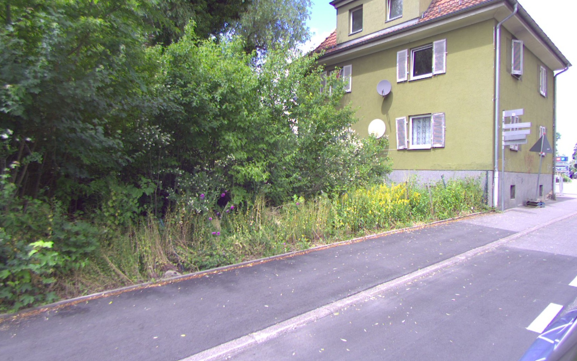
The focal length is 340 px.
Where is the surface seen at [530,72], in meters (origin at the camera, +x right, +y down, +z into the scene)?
(10.22, -4.42, 14.86)

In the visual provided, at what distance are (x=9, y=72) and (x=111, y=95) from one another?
128cm

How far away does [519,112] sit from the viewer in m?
11.7

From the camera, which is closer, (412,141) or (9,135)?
(9,135)

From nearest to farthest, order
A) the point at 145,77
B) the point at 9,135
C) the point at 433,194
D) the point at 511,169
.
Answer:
the point at 9,135
the point at 145,77
the point at 433,194
the point at 511,169

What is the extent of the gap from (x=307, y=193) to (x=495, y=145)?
7.82m

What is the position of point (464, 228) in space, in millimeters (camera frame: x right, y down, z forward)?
(4260, 1111, 8615)

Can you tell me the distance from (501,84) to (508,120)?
1.39m

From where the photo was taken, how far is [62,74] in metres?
4.00

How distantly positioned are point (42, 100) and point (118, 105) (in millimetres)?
908

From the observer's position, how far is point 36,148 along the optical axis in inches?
166

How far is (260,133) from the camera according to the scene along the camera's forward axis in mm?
6843

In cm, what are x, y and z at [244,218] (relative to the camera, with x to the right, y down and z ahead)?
(-84, 67, 642)

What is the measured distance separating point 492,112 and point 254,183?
31.6 ft

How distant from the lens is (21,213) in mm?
3637

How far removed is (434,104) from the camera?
536 inches

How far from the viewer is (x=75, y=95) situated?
3.76 m

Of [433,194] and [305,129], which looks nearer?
[305,129]

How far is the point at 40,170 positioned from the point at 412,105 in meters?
13.1

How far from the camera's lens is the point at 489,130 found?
12.2 metres

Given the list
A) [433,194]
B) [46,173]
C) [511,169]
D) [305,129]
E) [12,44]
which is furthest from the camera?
[511,169]

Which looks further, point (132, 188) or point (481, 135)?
point (481, 135)

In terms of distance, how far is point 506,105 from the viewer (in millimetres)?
12882
